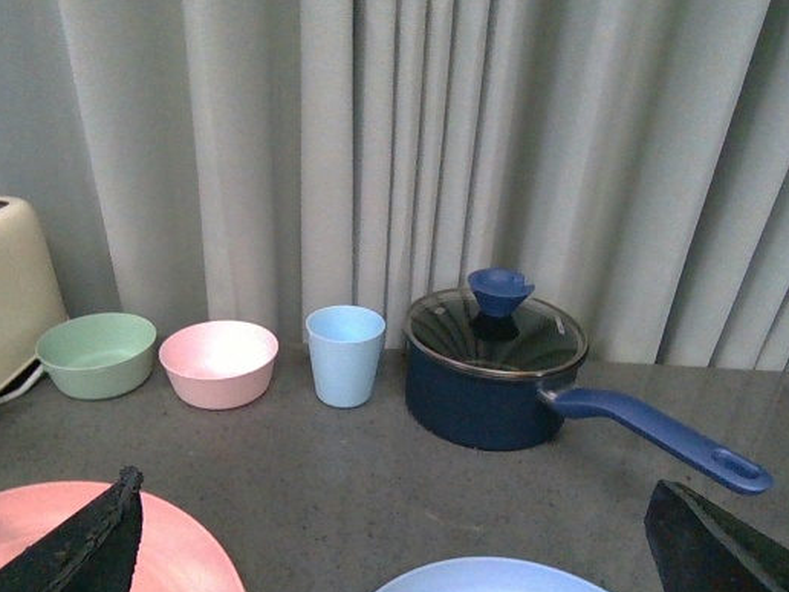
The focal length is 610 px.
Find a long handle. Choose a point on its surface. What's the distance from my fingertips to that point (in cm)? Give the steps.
Where the fingertips would meet: pixel (387, 497), depth ≈ 10.0 cm
Long handle: pixel (694, 448), depth ≈ 41.8 cm
Forward = object depth − fingertip depth = 41.8 − 10.0 = 31.8 cm
Right of the fingertips ≈ 23.8 cm
Down from the fingertips ≈ 3.9 cm
Total distance = √(forward² + right² + down²) = √(31.8² + 23.8² + 3.9²) = 39.9 cm
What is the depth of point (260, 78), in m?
0.56
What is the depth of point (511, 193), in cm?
61.7
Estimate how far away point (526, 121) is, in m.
0.58
